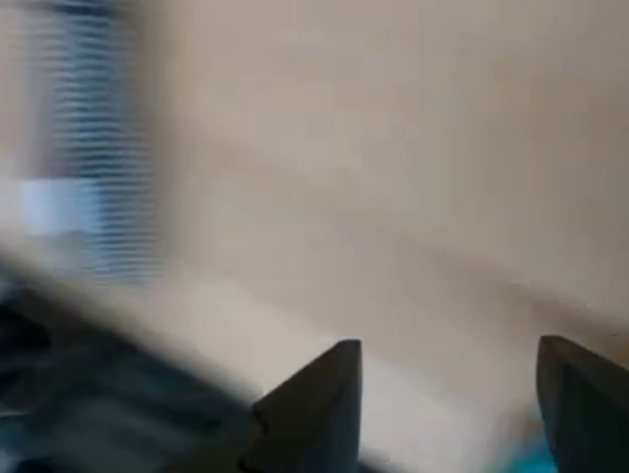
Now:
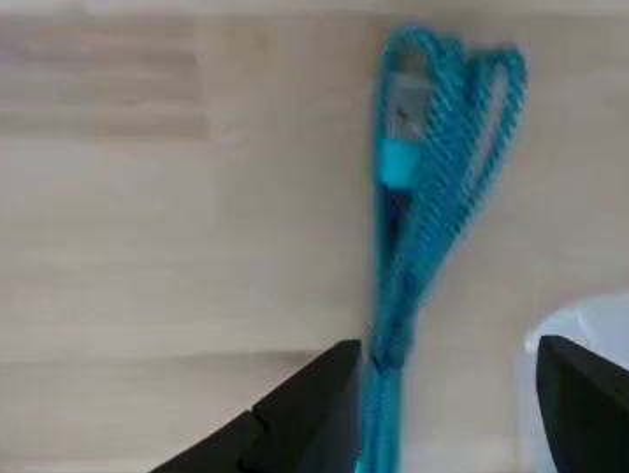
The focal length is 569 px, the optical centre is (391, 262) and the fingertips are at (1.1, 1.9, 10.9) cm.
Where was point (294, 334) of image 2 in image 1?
[586, 287]
